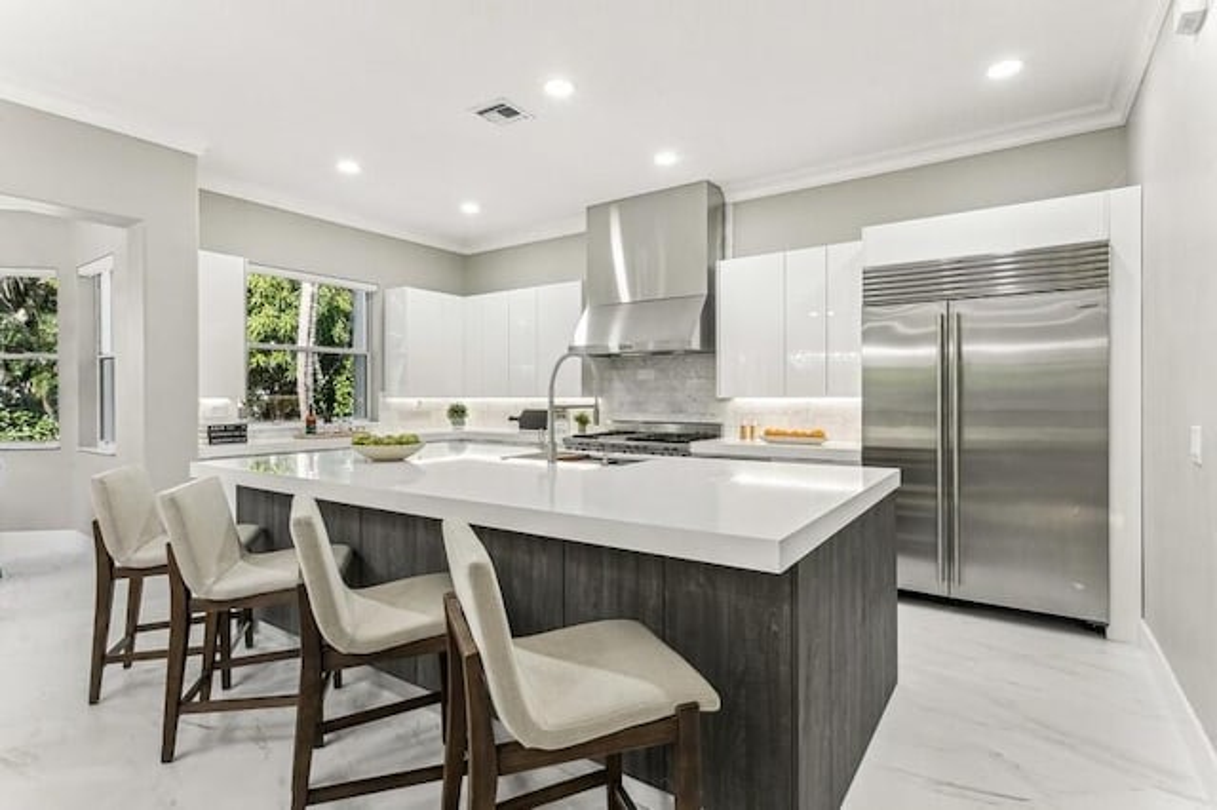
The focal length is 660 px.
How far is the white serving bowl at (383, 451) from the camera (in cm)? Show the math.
Edge pixels: (352, 447), (423, 445)
True span ~ 31.3 cm
Apparent span = sqrt((423 - 352)**2 + (447 - 445)**2) = 71 px
Depth = focal length * true span / apparent span = 660 * 31.3 / 71 = 291.0 cm
